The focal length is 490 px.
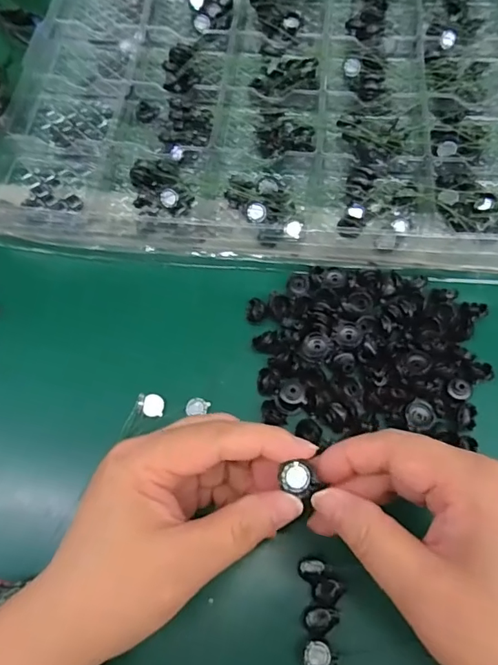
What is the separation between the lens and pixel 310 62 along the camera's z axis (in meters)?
0.36

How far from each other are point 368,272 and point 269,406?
105 mm

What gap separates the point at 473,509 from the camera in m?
0.16

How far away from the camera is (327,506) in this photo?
195mm

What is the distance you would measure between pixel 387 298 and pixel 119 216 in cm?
18.6

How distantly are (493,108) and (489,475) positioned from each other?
11.36 inches

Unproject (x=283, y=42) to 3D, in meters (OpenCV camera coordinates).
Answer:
(0.027, -0.228, 0.378)

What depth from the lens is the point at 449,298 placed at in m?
0.29

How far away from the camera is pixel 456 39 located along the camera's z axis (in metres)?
0.36

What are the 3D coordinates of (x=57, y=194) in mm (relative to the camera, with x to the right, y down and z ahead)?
(-129, -93, 334)

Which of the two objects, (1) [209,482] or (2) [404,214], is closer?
(1) [209,482]

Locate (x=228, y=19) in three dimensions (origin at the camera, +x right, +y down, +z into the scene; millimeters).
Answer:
(-15, -246, 380)

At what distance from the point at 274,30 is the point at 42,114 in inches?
7.47

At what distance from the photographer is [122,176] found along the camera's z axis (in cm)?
33.3

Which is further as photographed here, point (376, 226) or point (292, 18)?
point (292, 18)

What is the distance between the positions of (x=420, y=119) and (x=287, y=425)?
0.745 feet

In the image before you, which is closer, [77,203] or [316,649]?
[316,649]

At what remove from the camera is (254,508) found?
7.71 inches

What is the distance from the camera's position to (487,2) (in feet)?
1.22

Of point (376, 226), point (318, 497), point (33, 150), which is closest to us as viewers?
point (318, 497)

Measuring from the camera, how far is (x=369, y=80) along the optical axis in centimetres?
34.4

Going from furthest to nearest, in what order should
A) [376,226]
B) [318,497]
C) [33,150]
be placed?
[33,150] → [376,226] → [318,497]

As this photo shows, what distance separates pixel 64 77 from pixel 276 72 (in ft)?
0.53
